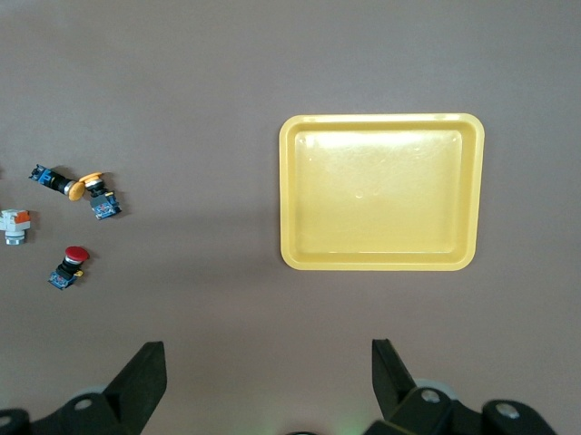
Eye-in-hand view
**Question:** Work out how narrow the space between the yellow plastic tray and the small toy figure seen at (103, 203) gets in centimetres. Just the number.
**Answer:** 28.6

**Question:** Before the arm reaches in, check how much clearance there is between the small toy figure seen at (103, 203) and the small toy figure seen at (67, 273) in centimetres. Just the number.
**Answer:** 7.6

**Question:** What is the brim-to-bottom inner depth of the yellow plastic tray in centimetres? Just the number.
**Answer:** 2.3

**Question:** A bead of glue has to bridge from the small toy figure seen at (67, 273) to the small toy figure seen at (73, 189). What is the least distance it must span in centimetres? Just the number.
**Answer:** 8.9

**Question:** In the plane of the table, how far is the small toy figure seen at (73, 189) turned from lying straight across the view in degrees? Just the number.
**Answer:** 29

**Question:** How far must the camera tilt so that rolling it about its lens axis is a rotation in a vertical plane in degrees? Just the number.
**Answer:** 80

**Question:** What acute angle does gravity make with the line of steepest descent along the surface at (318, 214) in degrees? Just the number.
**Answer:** 90

